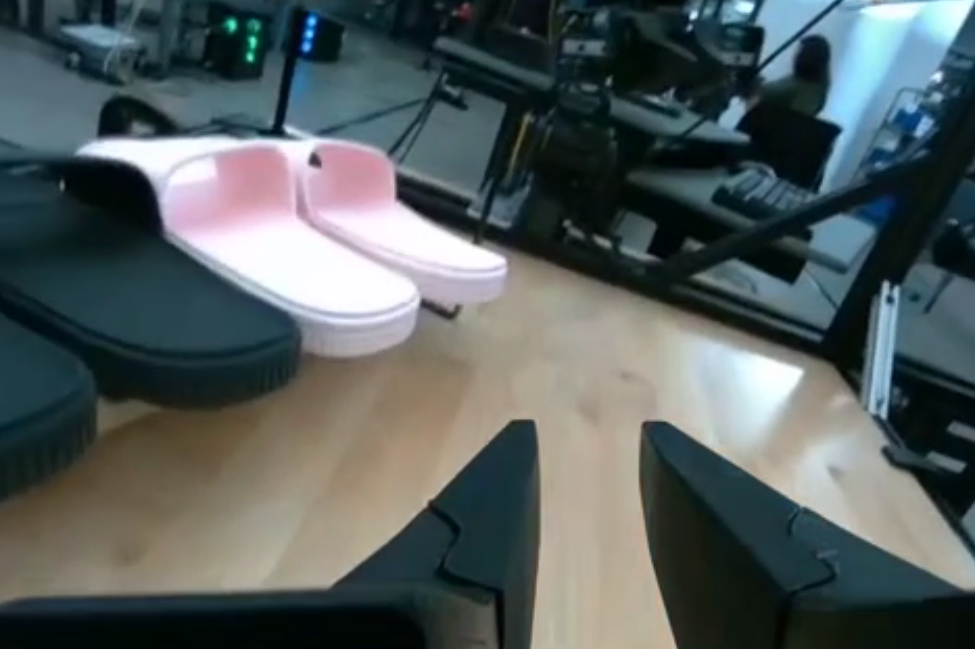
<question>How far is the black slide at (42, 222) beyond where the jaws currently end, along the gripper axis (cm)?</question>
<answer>21.0</answer>
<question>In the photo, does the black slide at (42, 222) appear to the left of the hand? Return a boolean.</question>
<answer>true</answer>
